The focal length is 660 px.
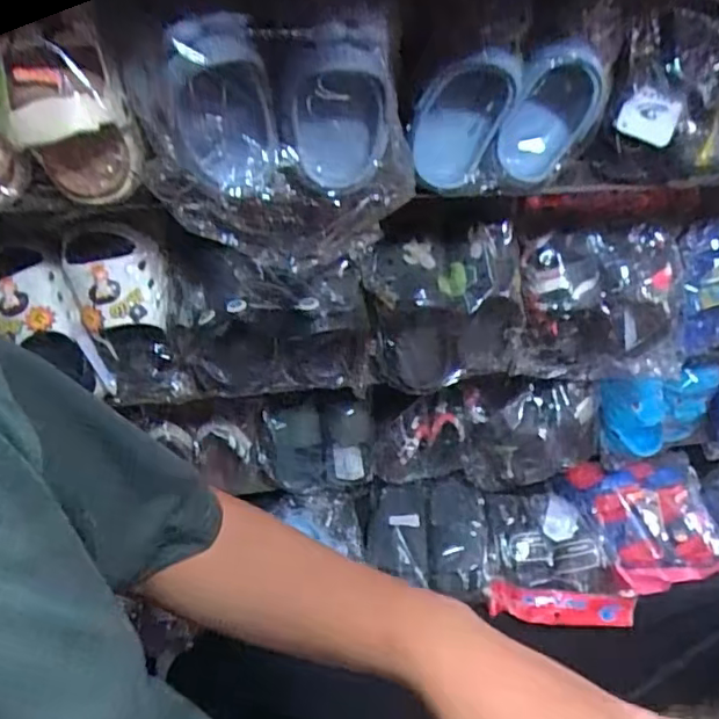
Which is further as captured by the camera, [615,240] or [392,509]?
[392,509]

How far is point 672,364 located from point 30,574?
2.380ft

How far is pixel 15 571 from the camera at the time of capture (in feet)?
0.823

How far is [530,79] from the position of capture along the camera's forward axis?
520 millimetres

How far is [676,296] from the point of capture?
74.7 cm

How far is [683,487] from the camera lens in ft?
3.238

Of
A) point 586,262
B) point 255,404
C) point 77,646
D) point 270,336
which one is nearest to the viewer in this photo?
point 77,646

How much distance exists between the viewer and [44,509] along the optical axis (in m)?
0.282

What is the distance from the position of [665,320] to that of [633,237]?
0.112m

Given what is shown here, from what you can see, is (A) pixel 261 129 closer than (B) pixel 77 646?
No

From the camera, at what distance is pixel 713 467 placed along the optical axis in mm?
1038

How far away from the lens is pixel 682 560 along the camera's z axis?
94.6 centimetres

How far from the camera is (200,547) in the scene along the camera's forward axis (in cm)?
42.1

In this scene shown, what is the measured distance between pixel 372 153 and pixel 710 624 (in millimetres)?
874

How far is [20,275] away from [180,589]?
0.407 meters

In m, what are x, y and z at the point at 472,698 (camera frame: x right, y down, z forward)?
(0.053, 0.160, 0.310)

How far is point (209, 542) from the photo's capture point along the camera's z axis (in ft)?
1.390

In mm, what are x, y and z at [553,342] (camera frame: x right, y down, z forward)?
(216, -19, 731)

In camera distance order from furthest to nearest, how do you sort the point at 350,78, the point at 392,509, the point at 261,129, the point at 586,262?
the point at 392,509 > the point at 586,262 > the point at 261,129 > the point at 350,78

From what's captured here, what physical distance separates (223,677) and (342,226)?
1.863 ft

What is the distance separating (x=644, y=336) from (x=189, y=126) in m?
0.542

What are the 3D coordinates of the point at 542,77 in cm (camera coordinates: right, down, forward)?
(14.4, -22.2, 51.7)
